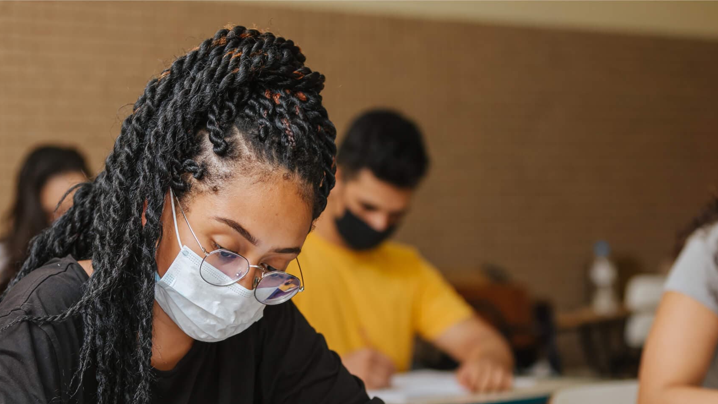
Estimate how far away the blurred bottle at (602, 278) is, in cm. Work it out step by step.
Edges: (601, 240), (605, 315)
Actual size ≈ 33.4 cm
Size in the image = √((605 − 601)² + (315 − 240)²) = 75 px
Focal length ≈ 1890 px
Depth = focal length × actual size / size in the image = 1890 × 33.4 / 75 = 841.7 cm
